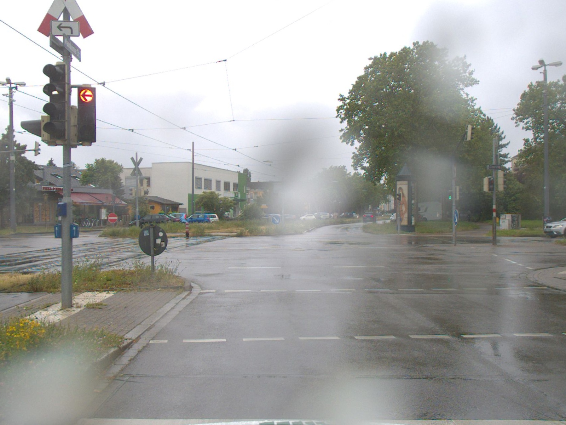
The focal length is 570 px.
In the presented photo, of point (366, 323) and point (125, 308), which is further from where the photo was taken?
point (125, 308)

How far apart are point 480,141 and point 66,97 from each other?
49.3 metres

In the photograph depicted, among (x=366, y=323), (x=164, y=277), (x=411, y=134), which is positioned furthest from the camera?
(x=411, y=134)

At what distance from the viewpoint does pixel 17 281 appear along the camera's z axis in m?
11.8

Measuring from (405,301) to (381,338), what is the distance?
281 centimetres

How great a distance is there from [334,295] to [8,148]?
4614 cm

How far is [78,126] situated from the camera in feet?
29.0

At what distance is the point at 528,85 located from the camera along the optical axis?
42.1 m

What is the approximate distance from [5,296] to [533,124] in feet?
128

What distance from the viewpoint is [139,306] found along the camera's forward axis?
29.1 feet

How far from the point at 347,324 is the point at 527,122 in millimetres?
40425

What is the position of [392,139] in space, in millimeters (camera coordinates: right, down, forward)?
(9606, -6077, 50022)

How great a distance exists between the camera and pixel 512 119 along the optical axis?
41966 millimetres

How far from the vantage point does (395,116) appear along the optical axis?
49.7 meters

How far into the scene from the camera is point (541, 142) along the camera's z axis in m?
44.2

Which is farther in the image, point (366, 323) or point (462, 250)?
point (462, 250)

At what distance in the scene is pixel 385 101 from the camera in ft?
171

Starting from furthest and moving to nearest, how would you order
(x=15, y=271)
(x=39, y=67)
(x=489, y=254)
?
(x=489, y=254) → (x=15, y=271) → (x=39, y=67)

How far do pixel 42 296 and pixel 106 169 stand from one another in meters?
62.1

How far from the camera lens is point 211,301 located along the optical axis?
9.51 m

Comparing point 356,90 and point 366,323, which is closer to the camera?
point 366,323

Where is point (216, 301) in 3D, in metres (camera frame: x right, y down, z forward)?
(-1.10, 1.41, 9.43)

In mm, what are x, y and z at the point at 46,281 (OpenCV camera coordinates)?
(-4450, 1234, 10679)
